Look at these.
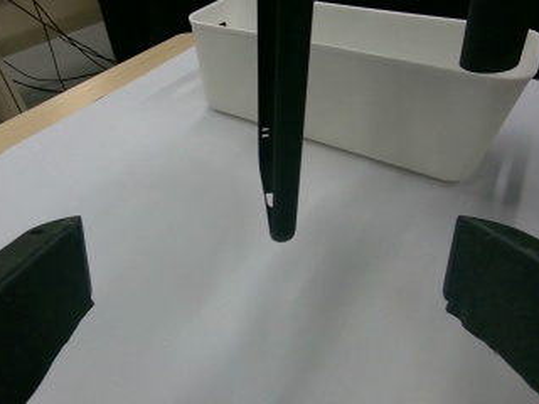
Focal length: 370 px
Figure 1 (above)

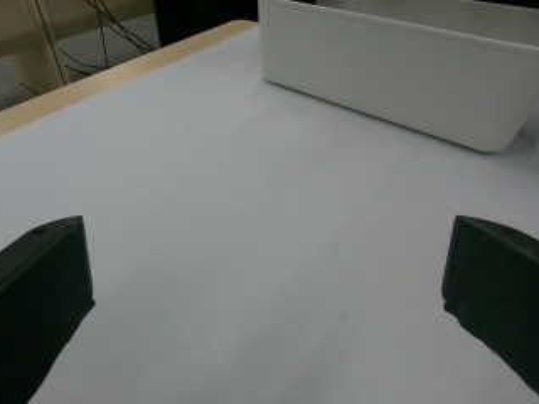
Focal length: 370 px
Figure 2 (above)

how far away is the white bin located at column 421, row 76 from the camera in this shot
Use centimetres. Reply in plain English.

Somewhere near 32.9 cm.

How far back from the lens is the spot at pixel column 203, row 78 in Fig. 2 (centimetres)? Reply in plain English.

It's about 44.7 cm away.

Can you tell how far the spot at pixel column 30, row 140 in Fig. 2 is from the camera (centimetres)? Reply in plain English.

It's roughly 33.2 cm from the lens.

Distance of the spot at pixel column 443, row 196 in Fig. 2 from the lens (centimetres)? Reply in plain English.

30.3 cm.

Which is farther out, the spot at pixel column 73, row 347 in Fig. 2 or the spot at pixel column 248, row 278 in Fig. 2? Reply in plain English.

The spot at pixel column 248, row 278 in Fig. 2 is more distant.

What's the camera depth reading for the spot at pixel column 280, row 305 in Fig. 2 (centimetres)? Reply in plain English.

Approximately 21.8 cm.

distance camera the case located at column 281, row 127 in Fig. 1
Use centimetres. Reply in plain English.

14.3 cm or so.

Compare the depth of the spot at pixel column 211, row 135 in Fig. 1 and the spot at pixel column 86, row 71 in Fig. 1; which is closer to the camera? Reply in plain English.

Going with the spot at pixel column 211, row 135 in Fig. 1.

